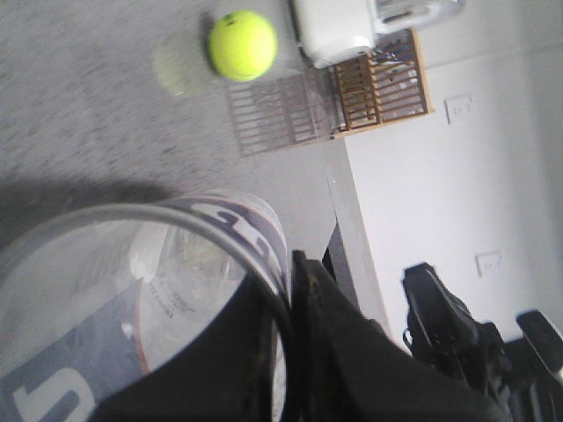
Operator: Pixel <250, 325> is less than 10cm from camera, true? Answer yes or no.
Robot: yes
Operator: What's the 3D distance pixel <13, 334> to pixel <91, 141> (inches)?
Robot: 4.0in
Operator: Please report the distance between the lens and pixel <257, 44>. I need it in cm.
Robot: 39.8cm
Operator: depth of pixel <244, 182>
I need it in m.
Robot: 0.453m
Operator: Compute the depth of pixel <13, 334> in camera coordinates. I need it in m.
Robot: 0.151m
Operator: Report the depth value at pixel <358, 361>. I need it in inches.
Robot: 2.7in
